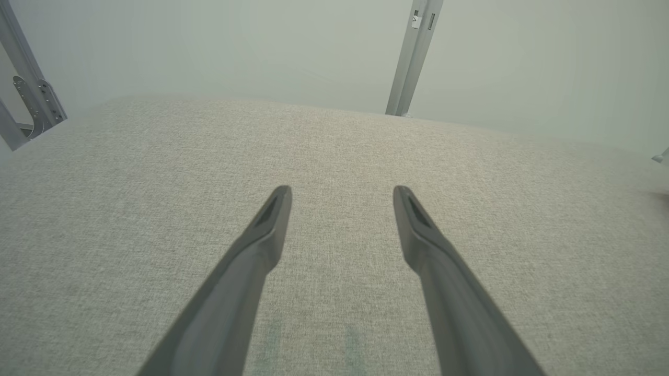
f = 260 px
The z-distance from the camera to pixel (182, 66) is sixty-one centimetres.
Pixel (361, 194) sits twenty-four centimetres from the camera.
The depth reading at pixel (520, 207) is twenty-six centimetres.
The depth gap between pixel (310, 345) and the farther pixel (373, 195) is ten centimetres.
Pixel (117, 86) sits sixty-three centimetres from the camera.
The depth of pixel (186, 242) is eighteen centimetres.
